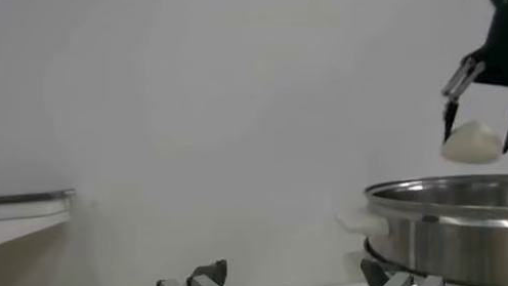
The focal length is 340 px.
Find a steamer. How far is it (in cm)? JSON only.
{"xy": [501, 236], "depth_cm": 27.3}
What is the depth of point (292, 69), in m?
0.640
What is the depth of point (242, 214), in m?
0.674
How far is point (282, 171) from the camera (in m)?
0.667
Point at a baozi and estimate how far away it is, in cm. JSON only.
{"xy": [472, 141], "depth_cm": 44.9}
